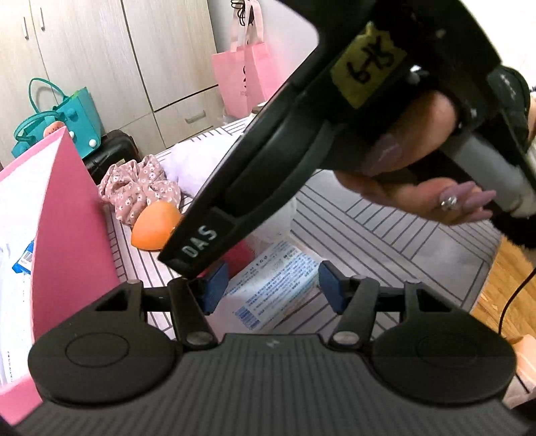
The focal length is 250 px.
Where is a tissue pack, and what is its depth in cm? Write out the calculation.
Location: (275, 288)
Opposite edges: (244, 269), (285, 316)
Size in the image = √((285 - 244)² + (316 - 269)²) = 62 px
Real size ≈ 4.2 cm
Depth = focal length × real size / size in the image = 250 × 4.2 / 62 = 16.9 cm
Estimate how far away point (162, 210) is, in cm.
20.8
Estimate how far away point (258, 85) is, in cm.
66.9
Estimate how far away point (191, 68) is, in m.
0.910
